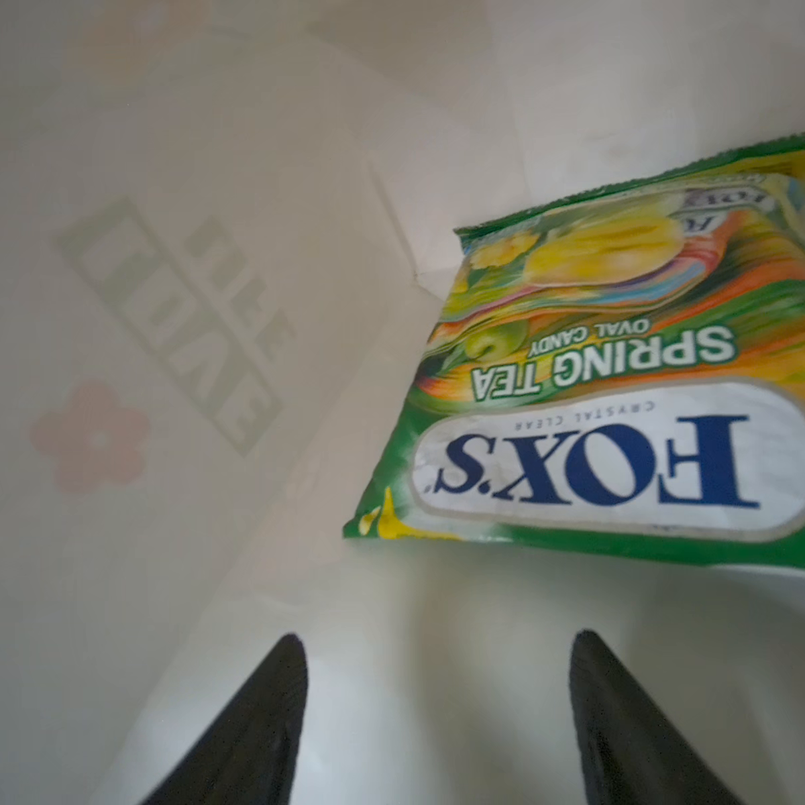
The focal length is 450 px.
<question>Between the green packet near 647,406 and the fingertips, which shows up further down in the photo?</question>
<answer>In the photo, the fingertips appear further down.</answer>
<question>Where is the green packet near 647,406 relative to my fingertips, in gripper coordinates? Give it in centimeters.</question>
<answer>Move 5.7 cm to the right, 3.2 cm up and 4.4 cm forward.</answer>
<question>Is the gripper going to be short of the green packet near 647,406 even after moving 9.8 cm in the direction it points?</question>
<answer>No</answer>
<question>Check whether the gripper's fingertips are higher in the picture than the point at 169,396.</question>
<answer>No.</answer>
